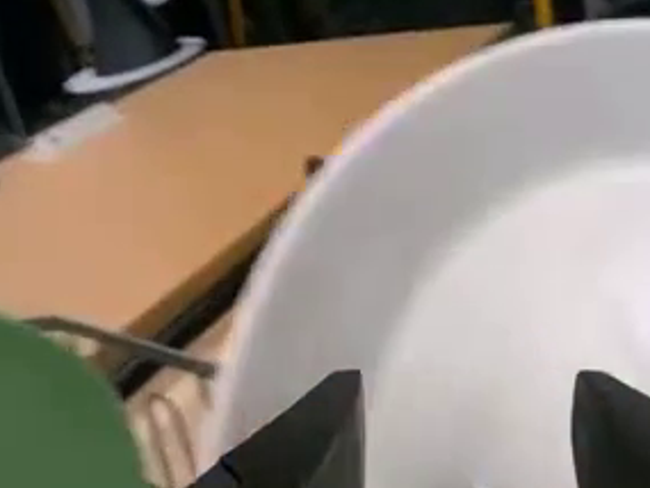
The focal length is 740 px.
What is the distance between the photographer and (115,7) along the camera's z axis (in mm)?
2115

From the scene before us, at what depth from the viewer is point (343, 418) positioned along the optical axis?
0.086 meters

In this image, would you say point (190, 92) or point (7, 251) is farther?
point (190, 92)

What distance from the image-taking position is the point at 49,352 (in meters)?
0.287

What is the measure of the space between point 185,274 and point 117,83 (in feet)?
4.777

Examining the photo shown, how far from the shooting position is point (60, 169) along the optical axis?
1207 millimetres

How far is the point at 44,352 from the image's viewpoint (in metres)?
0.285

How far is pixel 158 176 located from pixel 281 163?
0.196 metres

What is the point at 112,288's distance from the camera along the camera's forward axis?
767 mm

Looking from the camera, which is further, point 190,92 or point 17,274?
point 190,92

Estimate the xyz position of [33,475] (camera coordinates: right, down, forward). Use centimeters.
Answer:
(-11.0, 8.8, 28.4)

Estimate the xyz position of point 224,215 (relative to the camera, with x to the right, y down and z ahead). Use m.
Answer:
(-0.111, -0.031, 0.851)

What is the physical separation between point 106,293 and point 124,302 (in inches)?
1.65

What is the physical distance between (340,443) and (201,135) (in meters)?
1.101

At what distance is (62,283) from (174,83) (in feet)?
2.637

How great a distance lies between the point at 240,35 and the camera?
2.490 m

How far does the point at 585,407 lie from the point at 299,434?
0.039 meters

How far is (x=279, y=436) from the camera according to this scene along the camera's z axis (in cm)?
8.1

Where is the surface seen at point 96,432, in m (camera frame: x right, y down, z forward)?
(-0.093, 0.077, 0.306)

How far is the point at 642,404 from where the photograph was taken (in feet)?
0.282
